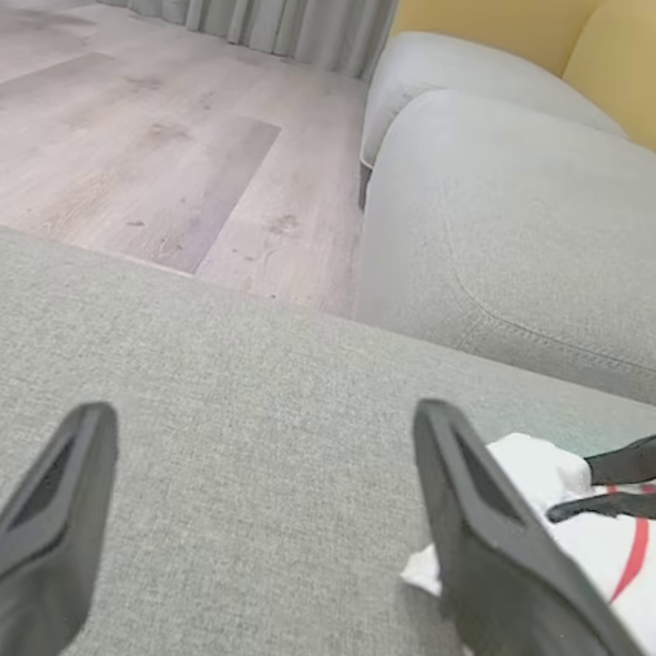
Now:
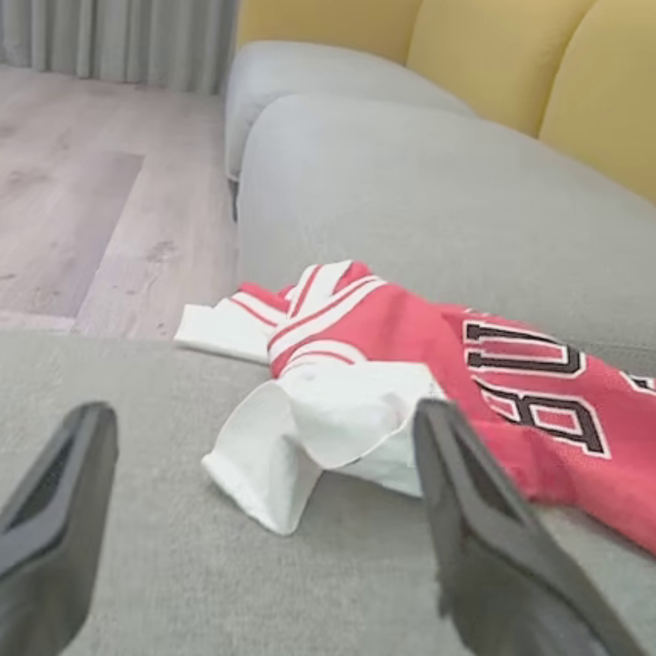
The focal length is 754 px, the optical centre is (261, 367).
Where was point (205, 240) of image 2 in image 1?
[327, 220]
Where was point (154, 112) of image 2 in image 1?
[297, 87]
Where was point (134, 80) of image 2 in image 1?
[282, 52]
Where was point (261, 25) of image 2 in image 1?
[420, 15]
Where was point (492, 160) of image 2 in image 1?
[641, 188]
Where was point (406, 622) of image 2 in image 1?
hidden
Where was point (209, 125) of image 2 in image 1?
[349, 107]
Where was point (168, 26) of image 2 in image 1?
[325, 4]
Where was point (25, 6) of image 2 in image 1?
out of view
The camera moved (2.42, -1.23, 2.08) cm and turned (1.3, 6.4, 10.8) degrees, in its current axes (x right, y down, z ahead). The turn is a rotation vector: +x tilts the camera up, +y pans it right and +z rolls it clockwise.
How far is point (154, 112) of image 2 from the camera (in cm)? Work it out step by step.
Same point in image 1: (297, 87)
Lens distortion: small
With the camera's turn undone = (297, 87) rotated by (-1.3, -6.4, -10.8) degrees = (162, 111)
Parallax in x = 162 - 154 = 8 px, too small to triangulate
Estimated depth ≈ 284.7 cm
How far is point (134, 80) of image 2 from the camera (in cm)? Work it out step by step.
Same point in image 1: (282, 52)
Lens distortion: small
With the camera's turn undone = (282, 52) rotated by (-1.3, -6.4, -10.8) degrees = (140, 79)
Parallax in x = 140 - 134 = 6 px, too small to triangulate
Estimated depth ≈ 343.7 cm
